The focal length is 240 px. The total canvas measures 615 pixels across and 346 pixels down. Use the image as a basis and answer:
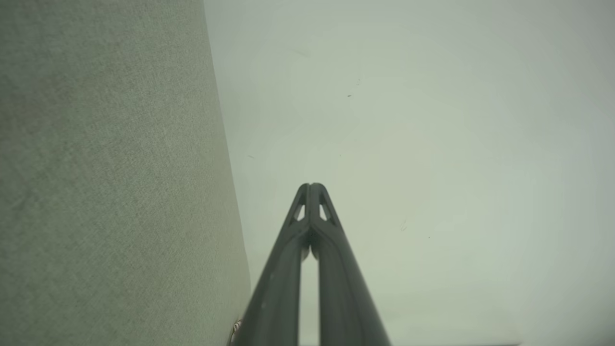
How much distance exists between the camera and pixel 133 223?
0.499 feet

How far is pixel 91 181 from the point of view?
0.403 ft

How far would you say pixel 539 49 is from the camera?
431mm

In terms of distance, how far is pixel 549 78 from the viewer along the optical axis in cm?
45.3

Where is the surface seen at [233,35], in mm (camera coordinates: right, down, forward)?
(-148, -268, 468)

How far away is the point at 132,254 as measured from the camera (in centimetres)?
15.4

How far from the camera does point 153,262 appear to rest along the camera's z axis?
0.18 meters

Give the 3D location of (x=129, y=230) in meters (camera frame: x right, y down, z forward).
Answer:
(-0.115, 0.041, 0.150)

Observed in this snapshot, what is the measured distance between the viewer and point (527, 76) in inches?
18.03

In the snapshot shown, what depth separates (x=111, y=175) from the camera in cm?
13.5

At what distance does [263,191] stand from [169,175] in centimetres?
43.4

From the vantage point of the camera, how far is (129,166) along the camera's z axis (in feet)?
0.48

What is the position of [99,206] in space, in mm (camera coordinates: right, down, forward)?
(-117, 22, 129)
